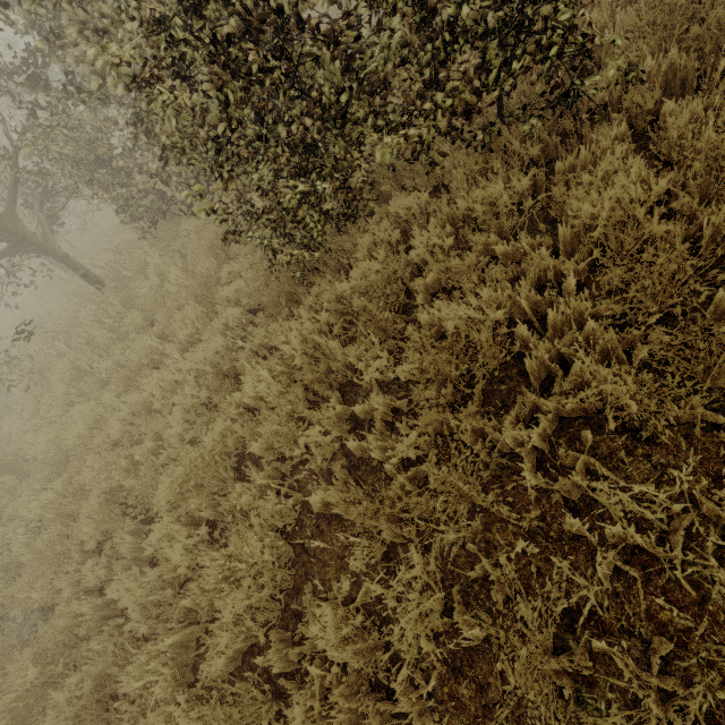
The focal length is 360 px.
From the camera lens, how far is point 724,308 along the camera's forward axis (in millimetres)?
2344

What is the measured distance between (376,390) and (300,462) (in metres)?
1.14

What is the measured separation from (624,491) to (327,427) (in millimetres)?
2314

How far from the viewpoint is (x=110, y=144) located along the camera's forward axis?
7328 mm

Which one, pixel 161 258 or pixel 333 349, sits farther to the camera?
pixel 161 258

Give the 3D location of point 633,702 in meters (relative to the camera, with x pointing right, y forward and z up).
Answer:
(1.40, 1.87, -1.76)

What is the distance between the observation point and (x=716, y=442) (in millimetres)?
2172

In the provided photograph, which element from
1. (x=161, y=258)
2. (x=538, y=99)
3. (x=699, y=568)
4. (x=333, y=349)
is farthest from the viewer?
(x=161, y=258)

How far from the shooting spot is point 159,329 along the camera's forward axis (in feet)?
21.0

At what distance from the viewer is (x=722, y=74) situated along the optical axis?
10.5 feet

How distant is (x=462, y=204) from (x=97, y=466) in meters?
5.94

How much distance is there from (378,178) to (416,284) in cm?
199

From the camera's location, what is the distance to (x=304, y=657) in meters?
2.84

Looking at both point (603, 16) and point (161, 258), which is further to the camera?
point (161, 258)

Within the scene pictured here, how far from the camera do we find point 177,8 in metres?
2.74

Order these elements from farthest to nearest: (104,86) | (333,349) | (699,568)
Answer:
(104,86) > (333,349) > (699,568)

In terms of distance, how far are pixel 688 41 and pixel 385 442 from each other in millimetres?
4676

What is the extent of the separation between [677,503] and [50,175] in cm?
1050

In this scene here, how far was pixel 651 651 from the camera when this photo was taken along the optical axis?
1857 mm

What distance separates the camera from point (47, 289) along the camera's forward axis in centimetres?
1235

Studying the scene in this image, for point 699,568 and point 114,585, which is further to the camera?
point 114,585

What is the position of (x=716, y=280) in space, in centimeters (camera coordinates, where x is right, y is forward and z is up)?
(251, 257, 58)

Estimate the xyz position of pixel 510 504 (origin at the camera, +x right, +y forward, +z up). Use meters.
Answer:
(1.05, 2.59, -1.01)
